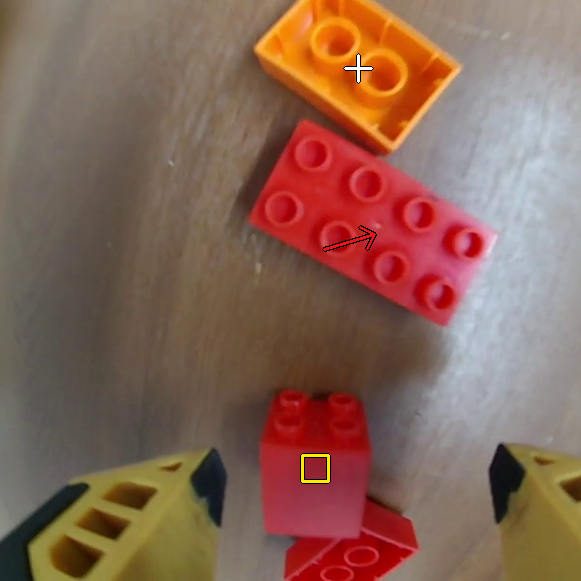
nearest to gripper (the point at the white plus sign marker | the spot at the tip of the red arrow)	The spot at the tip of the red arrow
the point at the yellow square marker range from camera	102mm
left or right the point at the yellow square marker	Left
